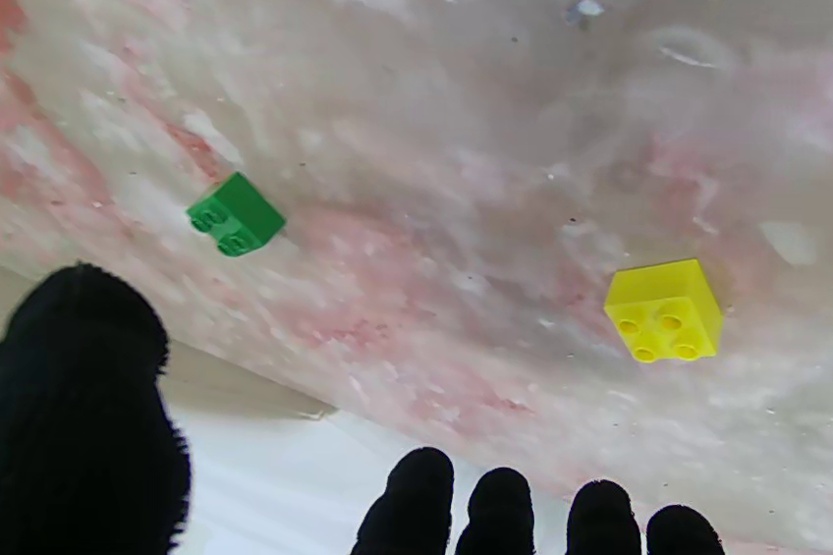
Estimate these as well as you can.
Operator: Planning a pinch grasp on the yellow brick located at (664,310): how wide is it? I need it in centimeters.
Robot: 3.8 centimeters
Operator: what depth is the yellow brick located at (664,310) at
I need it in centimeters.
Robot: 19.4 centimeters
